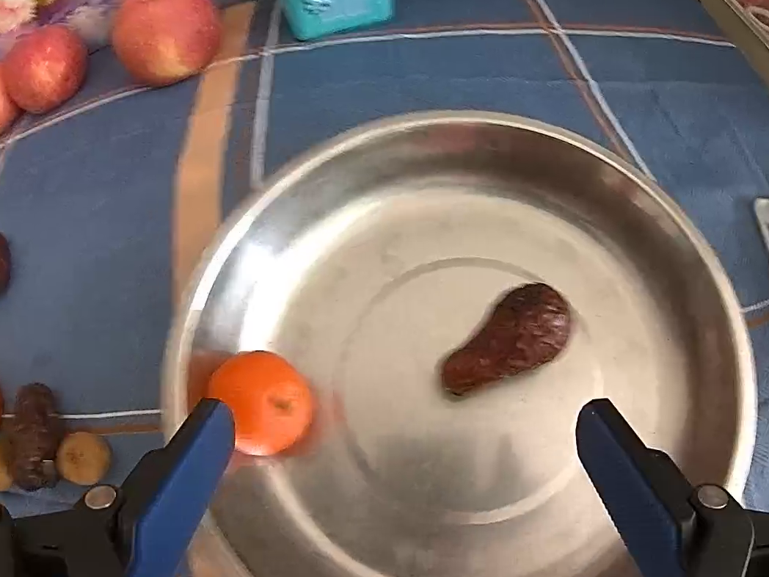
Prompt: Would the left-right distance between the tangerine seen at (265, 401) and the brown scaly fruit seen at (511, 340) start shrinking if the tangerine seen at (265, 401) rolled toward the left of the picture?
Response: No.

Prompt: To start with the rightmost of the two items in the image, which should the arm pick up, the brown scaly fruit seen at (511, 340) or the tangerine seen at (265, 401)?
Response: The brown scaly fruit.

